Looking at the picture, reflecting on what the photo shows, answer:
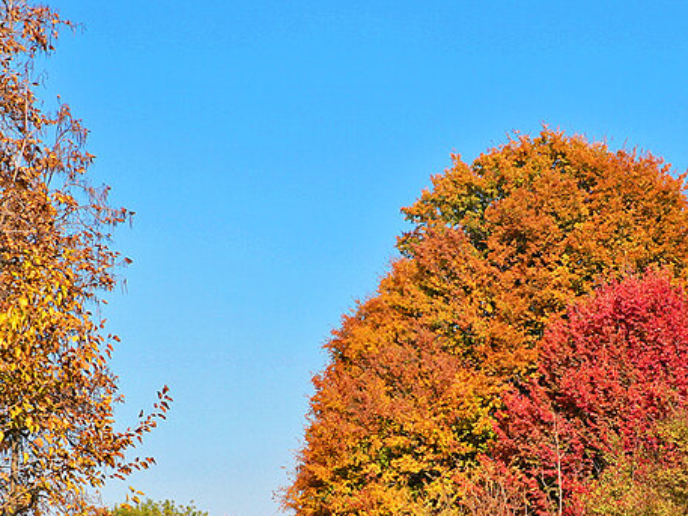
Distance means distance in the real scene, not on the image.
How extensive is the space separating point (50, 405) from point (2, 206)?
12.3ft

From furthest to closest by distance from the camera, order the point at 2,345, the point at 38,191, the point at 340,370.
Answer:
the point at 340,370 → the point at 38,191 → the point at 2,345

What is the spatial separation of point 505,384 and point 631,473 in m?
11.5

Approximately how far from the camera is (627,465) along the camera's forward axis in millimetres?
26498

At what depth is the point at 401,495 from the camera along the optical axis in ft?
125

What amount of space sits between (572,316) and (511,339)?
4720 millimetres

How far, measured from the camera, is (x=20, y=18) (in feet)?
68.0

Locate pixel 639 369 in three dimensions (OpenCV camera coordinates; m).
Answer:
(7.48, 2.84, 32.36)

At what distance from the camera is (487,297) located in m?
41.5

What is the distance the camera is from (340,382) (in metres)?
44.1

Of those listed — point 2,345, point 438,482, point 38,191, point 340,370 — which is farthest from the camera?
point 340,370

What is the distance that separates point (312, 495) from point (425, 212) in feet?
35.5

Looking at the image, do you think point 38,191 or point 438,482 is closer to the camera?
point 38,191

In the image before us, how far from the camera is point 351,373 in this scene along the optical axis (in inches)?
1778

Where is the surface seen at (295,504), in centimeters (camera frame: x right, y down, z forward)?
(-172, 880, 4478)

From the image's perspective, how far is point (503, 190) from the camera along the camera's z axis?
146 feet

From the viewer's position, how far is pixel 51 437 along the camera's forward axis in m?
17.5

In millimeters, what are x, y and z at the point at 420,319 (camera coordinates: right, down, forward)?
(2585, 2100, 42867)

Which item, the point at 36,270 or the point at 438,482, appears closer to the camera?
the point at 36,270

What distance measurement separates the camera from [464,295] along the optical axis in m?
42.0

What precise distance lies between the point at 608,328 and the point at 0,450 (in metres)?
19.8

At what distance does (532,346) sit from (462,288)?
12.4ft

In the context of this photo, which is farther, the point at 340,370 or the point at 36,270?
the point at 340,370
